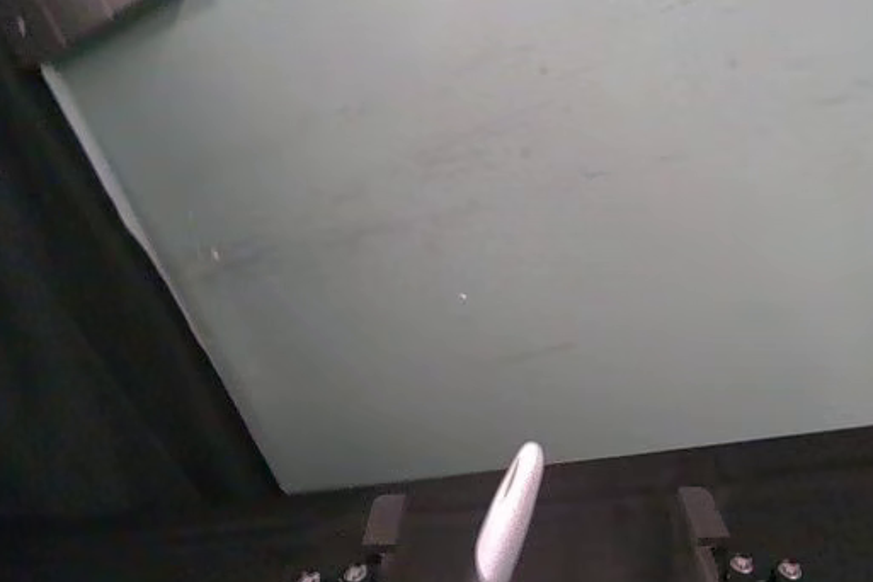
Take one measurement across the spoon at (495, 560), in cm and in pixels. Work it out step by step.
True span: about 1.1 cm
Endpoints: (475, 553), (515, 567)
Span in the image = sqrt((515 - 475)^2 + (567 - 553)^2) = 42 px
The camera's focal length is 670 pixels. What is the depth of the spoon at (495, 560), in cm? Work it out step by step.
Distance from the camera = focal length * true span / span in the image = 670 * 1.1 / 42 = 17.5 cm
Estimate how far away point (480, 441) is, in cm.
86.1
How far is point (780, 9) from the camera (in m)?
0.587
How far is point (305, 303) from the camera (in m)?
0.868
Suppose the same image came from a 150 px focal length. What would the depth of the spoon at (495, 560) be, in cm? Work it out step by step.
Distance from the camera = focal length * true span / span in the image = 150 * 1.1 / 42 = 3.9 cm
